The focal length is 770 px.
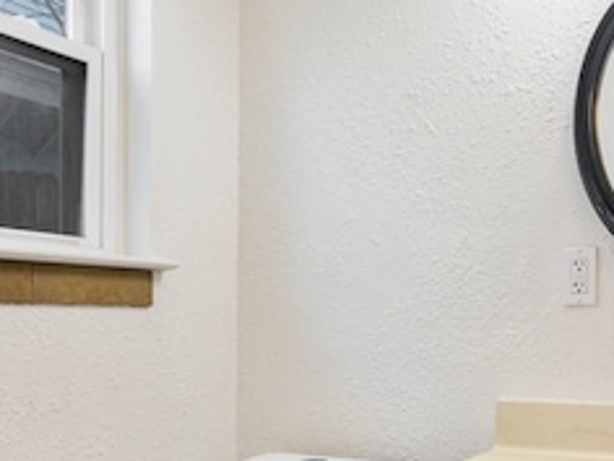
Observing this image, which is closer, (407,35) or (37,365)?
(37,365)

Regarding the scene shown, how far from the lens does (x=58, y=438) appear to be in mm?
1586

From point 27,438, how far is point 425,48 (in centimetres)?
118

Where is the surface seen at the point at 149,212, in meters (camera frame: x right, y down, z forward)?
(-0.35, -0.03, 1.86)

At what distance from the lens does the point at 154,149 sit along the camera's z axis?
1884 millimetres

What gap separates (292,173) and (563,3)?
0.76 m

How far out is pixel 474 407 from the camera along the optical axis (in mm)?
1655

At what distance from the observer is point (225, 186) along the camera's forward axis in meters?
2.06

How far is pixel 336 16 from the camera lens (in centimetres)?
198

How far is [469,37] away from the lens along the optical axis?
176 centimetres

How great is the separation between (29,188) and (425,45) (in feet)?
3.01

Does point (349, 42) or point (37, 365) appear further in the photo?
point (349, 42)

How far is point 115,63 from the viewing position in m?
1.92

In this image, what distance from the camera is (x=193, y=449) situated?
188 centimetres

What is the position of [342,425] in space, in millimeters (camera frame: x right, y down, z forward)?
(89, 476, 1845)

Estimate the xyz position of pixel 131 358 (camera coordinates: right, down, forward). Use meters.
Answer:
(-0.38, 0.29, 1.76)

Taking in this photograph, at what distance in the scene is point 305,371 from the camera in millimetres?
1920

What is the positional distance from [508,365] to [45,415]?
37.1 inches

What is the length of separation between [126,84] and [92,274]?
1.60 feet

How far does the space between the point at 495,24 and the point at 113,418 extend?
46.9 inches

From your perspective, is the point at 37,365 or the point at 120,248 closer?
the point at 37,365
